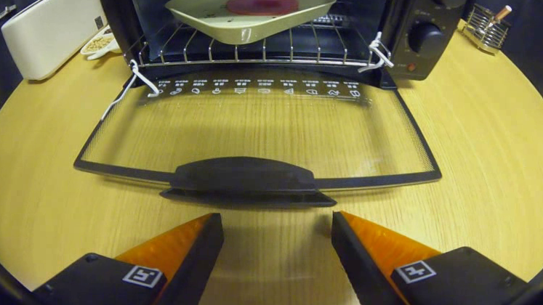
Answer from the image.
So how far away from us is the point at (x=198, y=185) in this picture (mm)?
~147 mm

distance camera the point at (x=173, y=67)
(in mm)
~227 mm

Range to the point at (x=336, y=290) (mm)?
~126 mm

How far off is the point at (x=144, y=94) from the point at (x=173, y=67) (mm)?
~47 mm

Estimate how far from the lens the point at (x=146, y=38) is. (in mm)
~197 mm

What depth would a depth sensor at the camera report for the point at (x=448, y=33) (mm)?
~157 mm

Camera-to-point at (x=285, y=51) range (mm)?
~218 mm

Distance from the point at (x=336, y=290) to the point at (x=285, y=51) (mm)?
~239 mm

